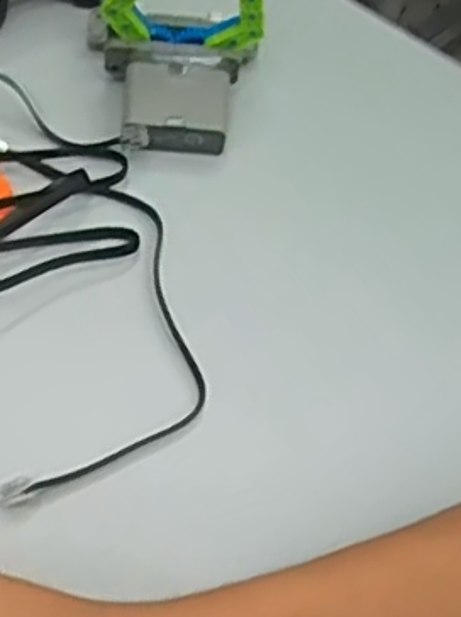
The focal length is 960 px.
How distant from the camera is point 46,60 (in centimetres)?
54.0

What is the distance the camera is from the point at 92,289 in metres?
0.451

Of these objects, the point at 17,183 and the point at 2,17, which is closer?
the point at 17,183

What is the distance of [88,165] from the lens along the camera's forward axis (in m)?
0.490

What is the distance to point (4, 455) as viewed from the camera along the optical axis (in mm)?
399

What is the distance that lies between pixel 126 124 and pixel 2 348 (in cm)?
13.9

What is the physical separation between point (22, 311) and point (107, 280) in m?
0.042

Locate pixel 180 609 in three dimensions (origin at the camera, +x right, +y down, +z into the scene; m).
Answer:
(-0.016, 0.093, 0.310)

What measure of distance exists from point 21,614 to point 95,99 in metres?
0.303

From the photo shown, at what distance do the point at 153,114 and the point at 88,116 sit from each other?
4.1cm

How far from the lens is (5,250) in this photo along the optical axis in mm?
454

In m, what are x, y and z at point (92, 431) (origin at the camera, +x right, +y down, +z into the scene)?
(-0.058, 0.051, 0.409)

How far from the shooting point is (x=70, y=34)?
0.550 metres

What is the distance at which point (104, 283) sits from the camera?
1.483 ft

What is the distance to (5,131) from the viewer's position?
497mm

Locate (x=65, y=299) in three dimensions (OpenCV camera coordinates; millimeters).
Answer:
(-77, -5, 446)

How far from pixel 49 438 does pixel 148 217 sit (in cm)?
12.6

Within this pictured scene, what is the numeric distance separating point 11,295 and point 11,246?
2.7 centimetres

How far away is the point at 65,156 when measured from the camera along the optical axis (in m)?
0.492
